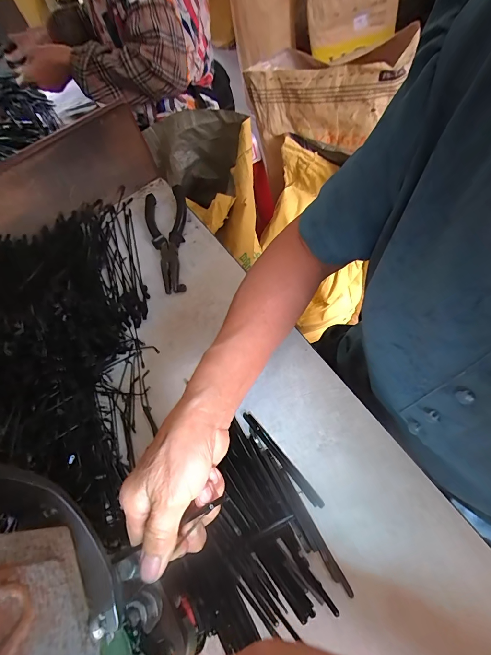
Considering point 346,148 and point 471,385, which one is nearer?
point 471,385

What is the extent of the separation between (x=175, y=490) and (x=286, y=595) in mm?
131

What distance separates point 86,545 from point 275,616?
150mm

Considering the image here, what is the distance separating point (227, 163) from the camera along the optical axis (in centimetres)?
70.6

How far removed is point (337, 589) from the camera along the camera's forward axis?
238mm

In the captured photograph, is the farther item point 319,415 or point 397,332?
point 319,415

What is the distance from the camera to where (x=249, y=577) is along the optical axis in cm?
25.1

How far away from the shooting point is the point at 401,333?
0.24 m

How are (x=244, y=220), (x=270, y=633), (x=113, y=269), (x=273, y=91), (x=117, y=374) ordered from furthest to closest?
(x=273, y=91) > (x=244, y=220) > (x=113, y=269) > (x=117, y=374) > (x=270, y=633)

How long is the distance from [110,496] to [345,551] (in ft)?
0.69

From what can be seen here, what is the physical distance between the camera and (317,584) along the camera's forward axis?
0.24 meters

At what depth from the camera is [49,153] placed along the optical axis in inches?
16.08

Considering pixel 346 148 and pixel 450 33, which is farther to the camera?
pixel 346 148

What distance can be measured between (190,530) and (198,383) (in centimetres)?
9.9

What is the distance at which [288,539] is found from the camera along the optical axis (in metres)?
0.26

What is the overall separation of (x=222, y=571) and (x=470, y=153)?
32.9 cm

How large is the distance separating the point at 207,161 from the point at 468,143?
623mm

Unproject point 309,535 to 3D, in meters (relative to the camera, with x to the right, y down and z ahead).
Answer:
(0.051, 0.164, 0.253)

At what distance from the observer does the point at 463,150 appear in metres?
0.18

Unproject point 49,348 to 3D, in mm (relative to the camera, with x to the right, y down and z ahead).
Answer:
(-204, 22, 333)

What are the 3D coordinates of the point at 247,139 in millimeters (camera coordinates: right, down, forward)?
(3, -340, 579)

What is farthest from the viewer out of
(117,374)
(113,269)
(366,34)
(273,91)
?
(366,34)

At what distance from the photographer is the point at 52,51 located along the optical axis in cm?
58.7
